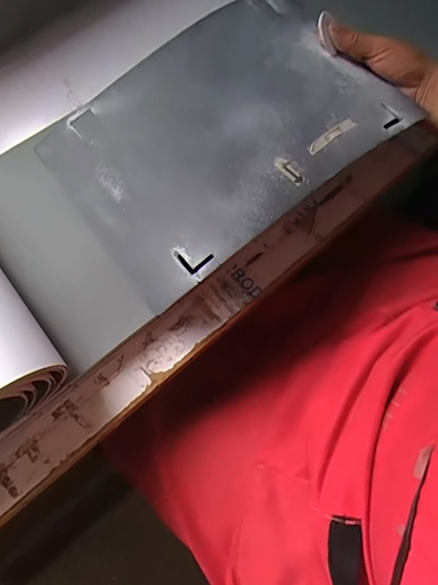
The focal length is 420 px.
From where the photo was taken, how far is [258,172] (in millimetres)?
388

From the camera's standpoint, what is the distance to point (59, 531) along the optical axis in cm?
100.1

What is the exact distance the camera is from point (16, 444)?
0.390 metres

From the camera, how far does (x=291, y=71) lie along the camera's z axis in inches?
16.34

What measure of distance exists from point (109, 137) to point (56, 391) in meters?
0.248

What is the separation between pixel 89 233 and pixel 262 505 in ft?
1.010

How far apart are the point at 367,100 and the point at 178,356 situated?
313mm

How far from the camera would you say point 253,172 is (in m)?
0.387

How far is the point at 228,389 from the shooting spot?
52.9 cm

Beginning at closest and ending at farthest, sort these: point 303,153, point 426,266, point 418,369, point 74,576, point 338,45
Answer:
point 418,369 < point 303,153 < point 338,45 < point 426,266 < point 74,576

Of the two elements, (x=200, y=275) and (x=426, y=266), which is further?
(x=426, y=266)

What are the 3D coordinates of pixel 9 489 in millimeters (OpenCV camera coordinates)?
(-186, 175, 378)

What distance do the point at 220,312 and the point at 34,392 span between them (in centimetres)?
18.6

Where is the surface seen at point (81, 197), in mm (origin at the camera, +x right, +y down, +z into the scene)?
(-137, -94, 414)

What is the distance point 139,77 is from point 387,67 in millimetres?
254

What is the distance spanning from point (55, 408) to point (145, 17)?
66.3 cm

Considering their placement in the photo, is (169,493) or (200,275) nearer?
(200,275)

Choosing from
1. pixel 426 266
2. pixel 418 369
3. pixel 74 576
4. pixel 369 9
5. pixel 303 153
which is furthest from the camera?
pixel 74 576

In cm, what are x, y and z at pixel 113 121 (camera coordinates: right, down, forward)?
(-10.7, -17.2, 41.9)

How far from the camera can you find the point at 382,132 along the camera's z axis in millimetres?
402

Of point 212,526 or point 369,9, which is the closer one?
point 212,526

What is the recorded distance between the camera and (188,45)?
43.8 cm

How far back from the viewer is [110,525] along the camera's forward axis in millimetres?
1018
